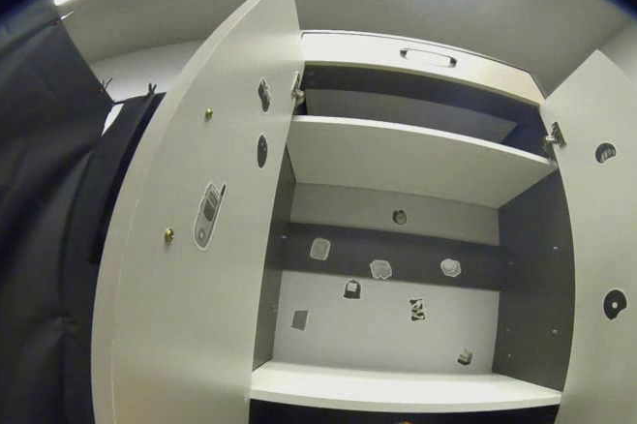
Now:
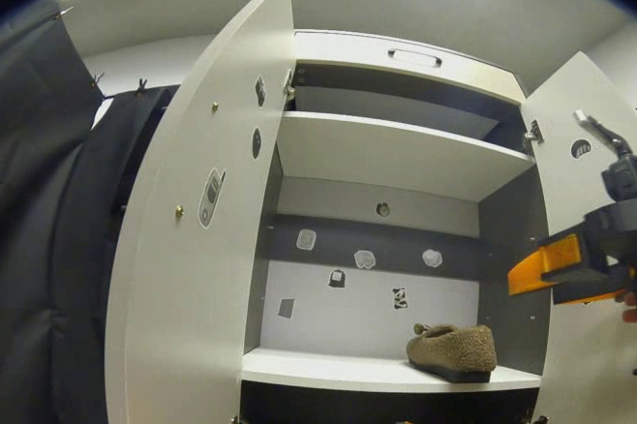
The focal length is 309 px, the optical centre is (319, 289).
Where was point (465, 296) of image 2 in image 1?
[485, 307]
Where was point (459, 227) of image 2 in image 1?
[478, 235]
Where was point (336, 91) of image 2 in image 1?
[348, 94]
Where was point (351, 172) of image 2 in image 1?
[366, 178]
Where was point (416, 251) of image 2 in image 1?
[434, 260]
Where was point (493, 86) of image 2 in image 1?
[510, 87]
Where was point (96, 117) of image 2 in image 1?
[106, 123]
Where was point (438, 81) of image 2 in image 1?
[453, 82]
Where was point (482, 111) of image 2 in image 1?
[500, 113]
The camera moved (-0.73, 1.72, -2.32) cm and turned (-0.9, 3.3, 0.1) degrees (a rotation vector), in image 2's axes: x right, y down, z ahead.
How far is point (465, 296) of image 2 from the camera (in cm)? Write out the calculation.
Same point in image 1: (485, 307)
Lens distortion: too large to triangulate
Estimated depth: about 71.6 cm
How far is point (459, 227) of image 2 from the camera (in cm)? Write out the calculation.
Same point in image 1: (478, 235)
Lens distortion: too large to triangulate
Estimated depth: about 72.1 cm
